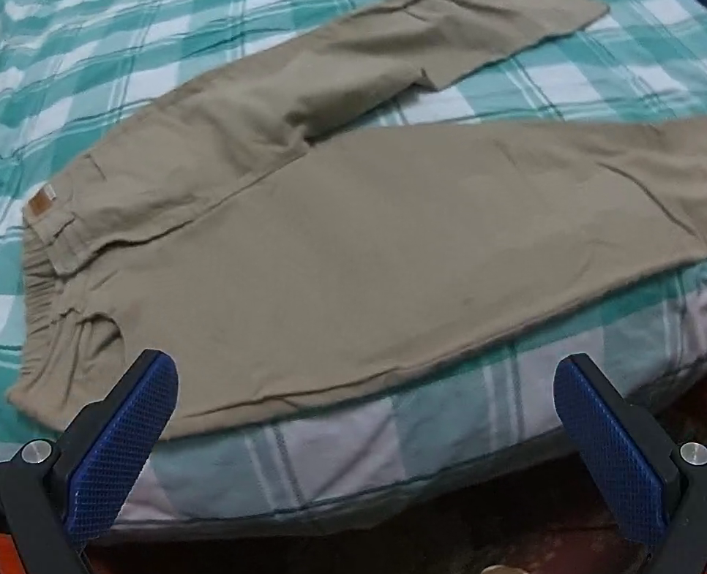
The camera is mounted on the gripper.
Of the pair the point at column 394, row 449 and the point at column 99, row 528, the one farther out is the point at column 394, row 449.
From the camera's viewpoint, the farther of the point at column 215, row 218 and the point at column 652, row 257 is the point at column 215, row 218.
Compared with the point at column 312, row 397, the point at column 367, row 252 is farther from the lens by 72mm.
From the viewpoint of this photo, the point at column 530, row 97 is 461mm away.
The distance of the point at column 394, row 449 from the point at column 99, row 528 is about 248mm.
The distance from the point at column 530, row 97 to the point at column 312, row 397 is 409mm.
The point at column 367, row 252 lies at a distance from the point at column 652, row 257 of about 236mm.
